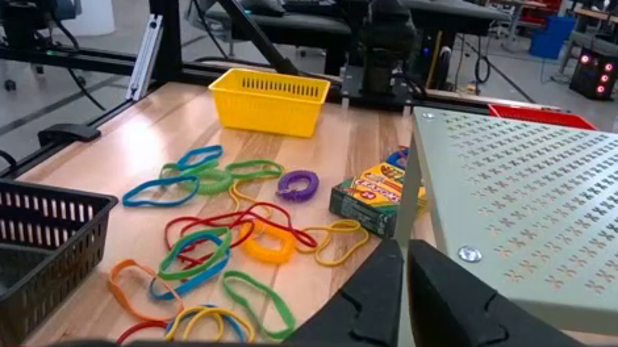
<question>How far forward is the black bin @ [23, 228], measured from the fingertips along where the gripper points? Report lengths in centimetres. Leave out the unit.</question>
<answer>19.7</answer>
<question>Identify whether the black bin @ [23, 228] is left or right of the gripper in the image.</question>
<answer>left</answer>
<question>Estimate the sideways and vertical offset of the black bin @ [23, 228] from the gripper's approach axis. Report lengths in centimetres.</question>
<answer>left 27.3, then down 9.0</answer>
